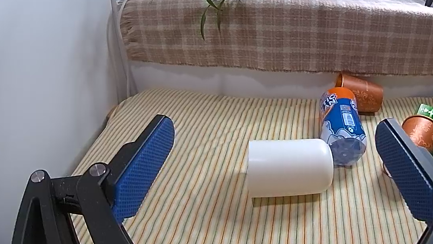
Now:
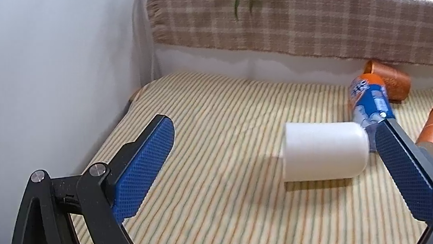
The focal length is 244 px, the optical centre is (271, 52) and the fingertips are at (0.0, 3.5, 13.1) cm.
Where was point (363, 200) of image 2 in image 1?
[331, 215]
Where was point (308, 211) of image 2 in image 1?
[274, 226]
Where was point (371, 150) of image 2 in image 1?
[339, 164]
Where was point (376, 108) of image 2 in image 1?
[344, 123]
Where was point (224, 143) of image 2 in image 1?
[194, 159]
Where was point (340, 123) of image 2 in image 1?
[305, 140]
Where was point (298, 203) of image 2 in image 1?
[265, 218]
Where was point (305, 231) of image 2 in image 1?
out of view
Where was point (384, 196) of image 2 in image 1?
[353, 211]
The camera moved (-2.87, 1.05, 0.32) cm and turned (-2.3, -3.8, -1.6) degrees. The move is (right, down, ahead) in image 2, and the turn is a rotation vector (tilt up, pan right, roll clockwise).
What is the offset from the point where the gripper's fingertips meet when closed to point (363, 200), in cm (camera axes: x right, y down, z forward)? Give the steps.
In image 1: (331, 215)
Lens distortion: too large to triangulate
Depth: about 24.7 cm
Right of the camera: about 11.5 cm
Down from the camera: about 18.5 cm
Offset = (right, down, depth) - fingertips = (11.5, 18.5, 24.7) - (0.0, 3.5, 13.1) = (11.5, 15.0, 11.6) cm
If I closed now, would that point be between the fingertips? no
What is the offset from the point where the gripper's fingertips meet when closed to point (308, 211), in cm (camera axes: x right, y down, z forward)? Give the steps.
In image 1: (274, 226)
Lens distortion: too large to triangulate
Depth: about 24.0 cm
Right of the camera: about 4.3 cm
Down from the camera: about 18.7 cm
Offset = (right, down, depth) - fingertips = (4.3, 18.7, 24.0) - (0.0, 3.5, 13.1) = (4.3, 15.2, 10.9) cm
If I closed now, would that point be between the fingertips? no
